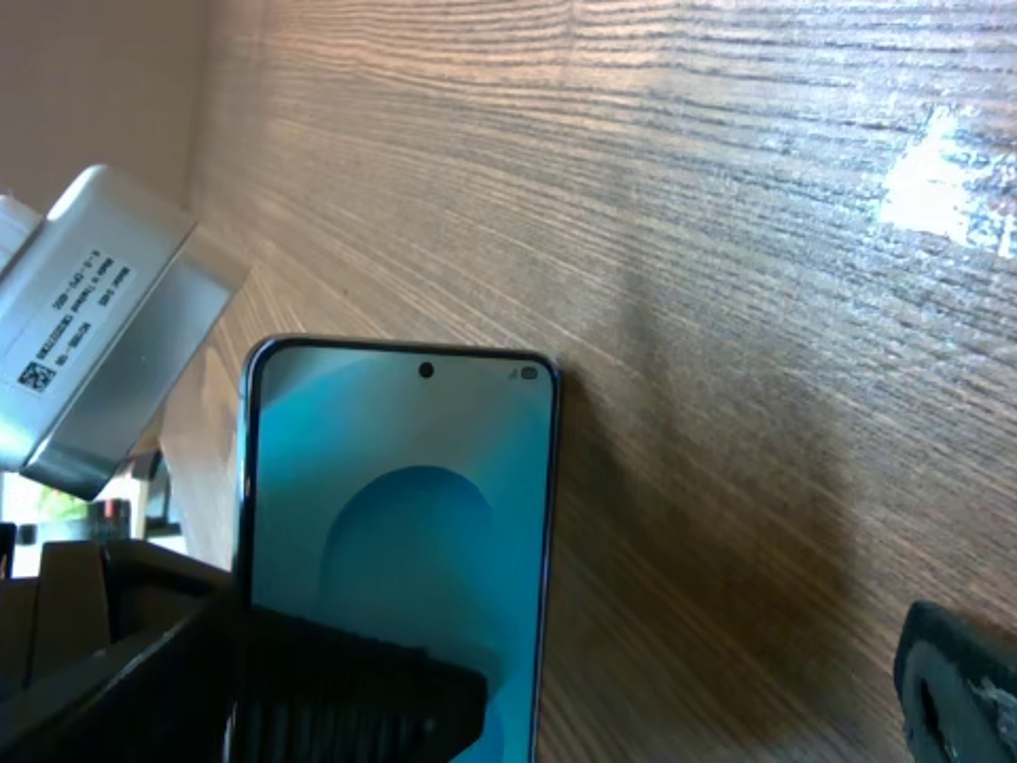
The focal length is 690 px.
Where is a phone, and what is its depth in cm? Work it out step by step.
Location: (399, 433)
Edge pixels: (237, 538), (548, 559)
Apparent span = sqrt((548 - 237)^2 + (559 - 538)^2) = 312 px
Actual span: about 6.4 cm
Distance = focal length * actual span / apparent span = 690 * 6.4 / 312 = 14.2 cm
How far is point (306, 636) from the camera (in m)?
0.123
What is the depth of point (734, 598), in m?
0.124
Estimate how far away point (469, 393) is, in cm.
14.7
